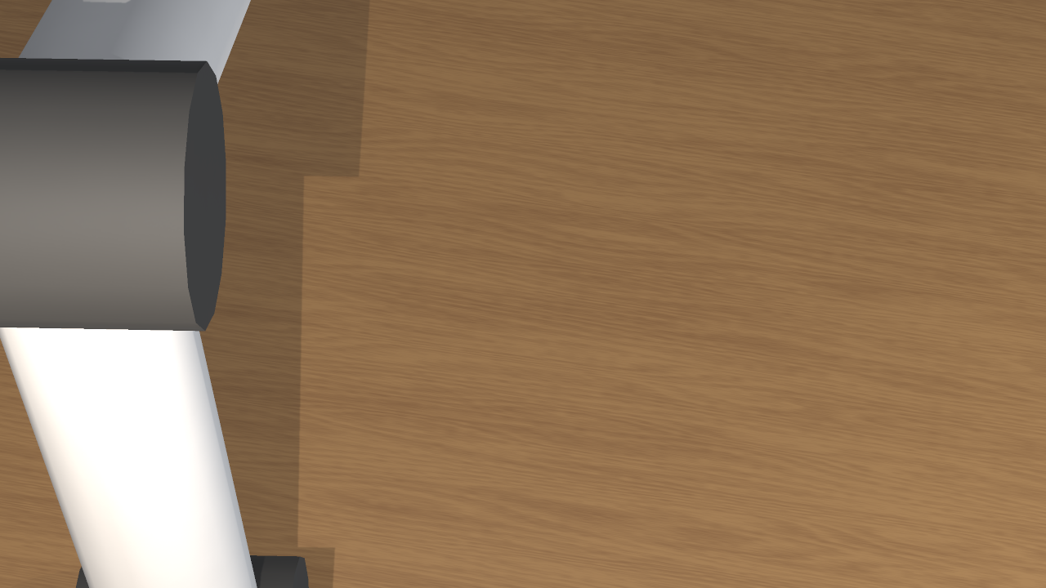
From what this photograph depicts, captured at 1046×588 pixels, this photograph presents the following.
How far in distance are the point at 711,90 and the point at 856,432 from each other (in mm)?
236

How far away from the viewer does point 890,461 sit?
4.401 ft

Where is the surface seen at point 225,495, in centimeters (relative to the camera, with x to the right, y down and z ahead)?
(-13.0, 8.8, 101.2)

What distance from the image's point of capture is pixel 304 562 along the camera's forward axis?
1.177 metres

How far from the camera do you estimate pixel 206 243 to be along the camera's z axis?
84.4 cm

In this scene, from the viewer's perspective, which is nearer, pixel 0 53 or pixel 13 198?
pixel 13 198

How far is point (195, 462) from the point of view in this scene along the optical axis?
96.2 cm

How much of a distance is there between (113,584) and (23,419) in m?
0.355

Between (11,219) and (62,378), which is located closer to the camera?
(11,219)

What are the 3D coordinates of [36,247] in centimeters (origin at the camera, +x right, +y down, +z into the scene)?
(-16.7, -1.6, 80.0)

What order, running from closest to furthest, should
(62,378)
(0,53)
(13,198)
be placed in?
(13,198), (62,378), (0,53)

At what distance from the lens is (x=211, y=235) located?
855 mm

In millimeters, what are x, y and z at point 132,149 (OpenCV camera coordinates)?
(-134, -50, 797)

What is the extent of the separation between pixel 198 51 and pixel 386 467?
472 millimetres

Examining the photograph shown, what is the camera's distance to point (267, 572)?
3.731ft

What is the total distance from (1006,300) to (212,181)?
0.659m

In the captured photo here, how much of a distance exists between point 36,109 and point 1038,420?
73.2 centimetres

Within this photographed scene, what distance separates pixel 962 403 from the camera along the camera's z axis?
1.354 metres

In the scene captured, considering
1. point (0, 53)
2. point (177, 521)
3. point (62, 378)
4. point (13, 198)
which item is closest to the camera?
point (13, 198)

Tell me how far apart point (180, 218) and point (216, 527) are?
0.254m

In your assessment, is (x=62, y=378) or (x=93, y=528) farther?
(x=93, y=528)

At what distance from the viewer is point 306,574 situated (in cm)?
118.5

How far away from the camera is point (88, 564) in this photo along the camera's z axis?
1.025m
